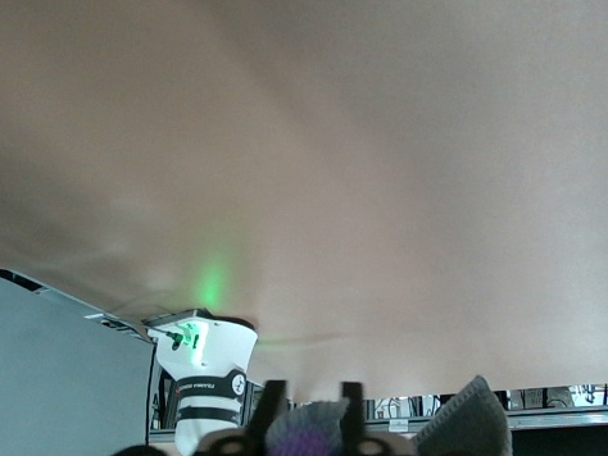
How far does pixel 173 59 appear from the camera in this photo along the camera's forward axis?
43.8cm

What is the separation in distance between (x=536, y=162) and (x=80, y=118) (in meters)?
0.47

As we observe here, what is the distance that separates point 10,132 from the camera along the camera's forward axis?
0.54 meters

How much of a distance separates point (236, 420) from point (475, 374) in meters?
0.62

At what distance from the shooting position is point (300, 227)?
65.9 cm

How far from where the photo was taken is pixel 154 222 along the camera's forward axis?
674 millimetres

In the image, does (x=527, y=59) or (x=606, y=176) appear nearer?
(x=527, y=59)

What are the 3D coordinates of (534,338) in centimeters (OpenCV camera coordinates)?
(46.7, 22.5, 96.6)

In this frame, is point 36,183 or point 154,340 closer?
point 36,183

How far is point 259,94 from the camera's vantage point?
0.47 m

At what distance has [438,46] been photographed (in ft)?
1.32

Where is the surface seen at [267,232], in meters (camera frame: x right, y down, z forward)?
(-0.048, 0.006, 0.678)

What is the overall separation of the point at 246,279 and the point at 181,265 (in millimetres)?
104

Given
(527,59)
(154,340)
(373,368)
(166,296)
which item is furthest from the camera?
(373,368)

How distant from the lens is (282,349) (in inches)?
43.58

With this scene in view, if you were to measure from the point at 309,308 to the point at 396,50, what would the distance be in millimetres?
567

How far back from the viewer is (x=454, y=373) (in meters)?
1.21

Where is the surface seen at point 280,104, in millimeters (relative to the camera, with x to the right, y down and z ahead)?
(-22, -116, 474)

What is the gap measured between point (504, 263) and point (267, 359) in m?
0.66

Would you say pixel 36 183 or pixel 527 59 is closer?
pixel 527 59

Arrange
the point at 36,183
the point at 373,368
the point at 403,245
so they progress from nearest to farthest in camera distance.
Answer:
the point at 36,183 < the point at 403,245 < the point at 373,368

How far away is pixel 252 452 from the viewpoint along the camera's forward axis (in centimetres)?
12.1

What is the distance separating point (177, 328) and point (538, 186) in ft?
2.29
